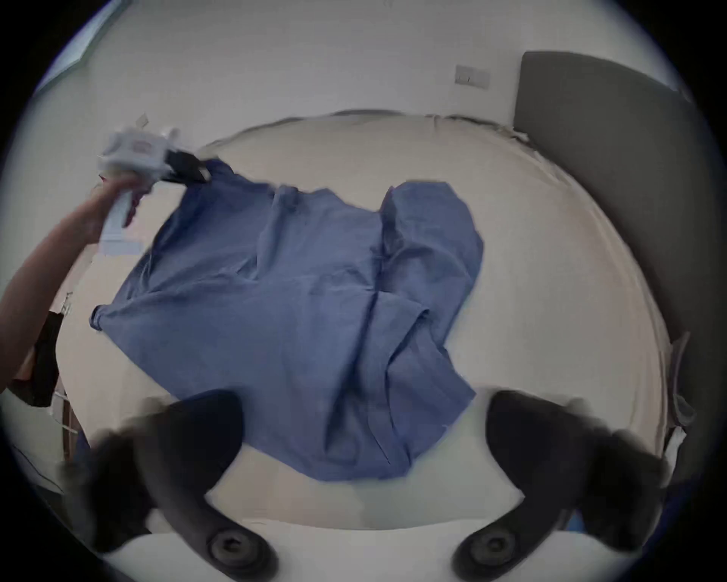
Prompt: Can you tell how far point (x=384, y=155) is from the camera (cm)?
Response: 43.0

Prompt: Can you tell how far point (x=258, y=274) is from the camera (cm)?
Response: 23.5

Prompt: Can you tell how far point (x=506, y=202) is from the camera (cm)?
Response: 31.0

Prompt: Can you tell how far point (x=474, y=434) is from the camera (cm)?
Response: 13.5

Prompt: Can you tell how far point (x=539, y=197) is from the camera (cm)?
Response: 32.4

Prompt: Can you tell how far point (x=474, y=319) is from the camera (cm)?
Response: 19.8

